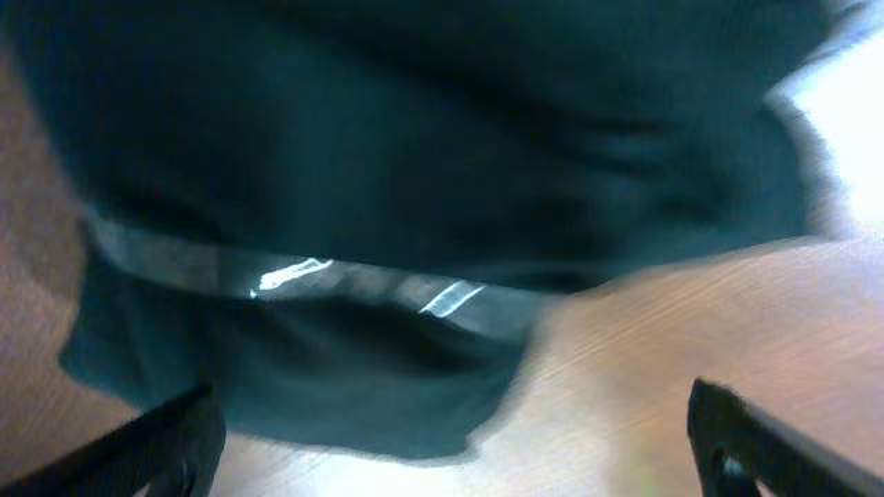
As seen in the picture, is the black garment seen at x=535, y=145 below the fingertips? no
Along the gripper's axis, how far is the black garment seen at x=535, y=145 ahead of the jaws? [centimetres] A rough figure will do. 4 centimetres
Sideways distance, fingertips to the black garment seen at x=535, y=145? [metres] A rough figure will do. 0.02 metres to the right
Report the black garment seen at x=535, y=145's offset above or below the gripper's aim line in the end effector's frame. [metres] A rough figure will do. 0.05 metres up
